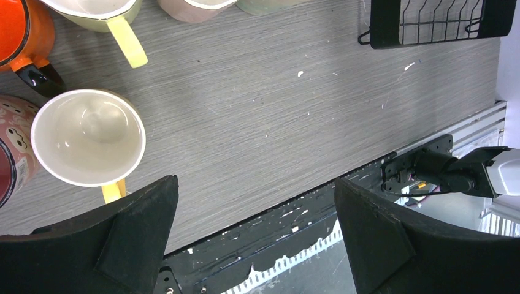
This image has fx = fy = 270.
Say whether the black handle located at (42, 78) is left of the gripper.
(A) Yes
(B) No
(A)

remaining end effector advance to the yellow-green handle located at (114, 190)?
(A) 27 mm
(B) 40 mm
(B)

Along the approach axis only, how far from the fingertips to the black handle located at (42, 78)?
(A) 100 mm
(B) 57 mm
(C) 175 mm
(A)

The yellow mug located at (87, 130), relative to the gripper: left side or right side?
(A) left
(B) right
(A)

How far forward is the yellow mug located at (87, 130), measured from the fingertips along where the gripper points?
(A) 61 mm
(B) 122 mm
(C) 86 mm
(D) 43 mm
(B)

Sideways distance, fingertips to the ghost-print pink mug located at (18, 162)?
(A) left by 172 mm
(B) right by 172 mm
(A)

How much further along its pointing direction must the tool tip go to reach the level of the ghost-print pink mug located at (18, 162)?
(A) 63 mm
(B) 16 mm
(C) 32 mm
(D) 127 mm
(C)

